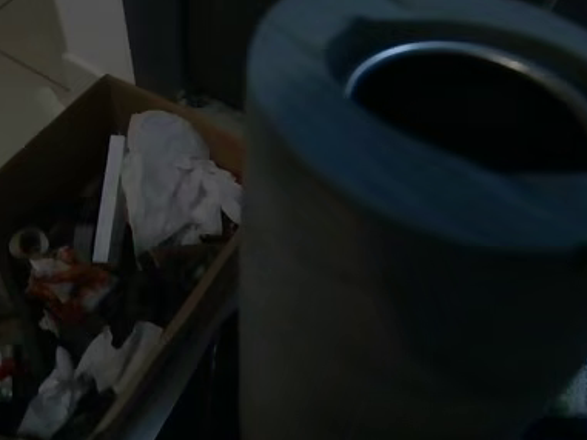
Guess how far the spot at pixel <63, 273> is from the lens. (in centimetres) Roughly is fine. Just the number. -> 51
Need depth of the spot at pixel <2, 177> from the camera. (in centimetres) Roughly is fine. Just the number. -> 53
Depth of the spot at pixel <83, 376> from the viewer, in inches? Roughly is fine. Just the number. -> 19
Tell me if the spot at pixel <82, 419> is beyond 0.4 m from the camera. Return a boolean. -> True
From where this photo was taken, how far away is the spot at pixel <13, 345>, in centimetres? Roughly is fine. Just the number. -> 53
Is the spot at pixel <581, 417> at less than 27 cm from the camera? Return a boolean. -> False
